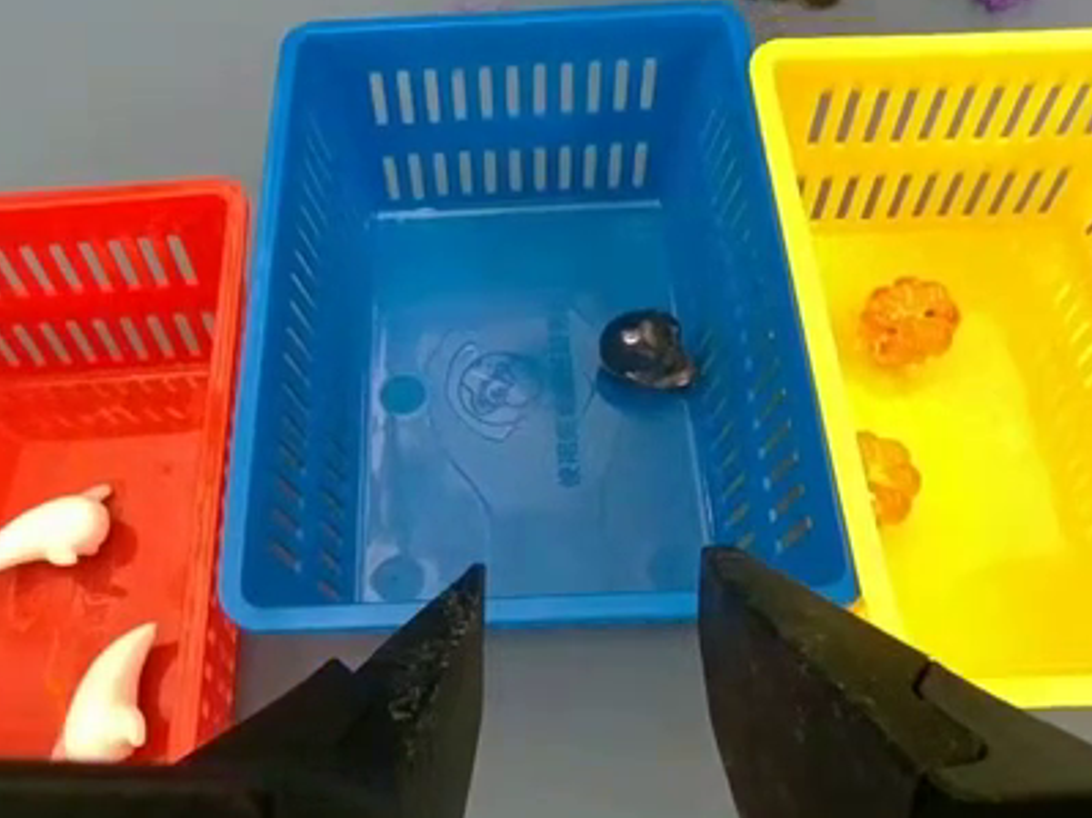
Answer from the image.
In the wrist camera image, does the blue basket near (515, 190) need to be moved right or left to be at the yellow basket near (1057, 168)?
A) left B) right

B) right

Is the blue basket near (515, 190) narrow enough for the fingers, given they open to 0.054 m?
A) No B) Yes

A) No

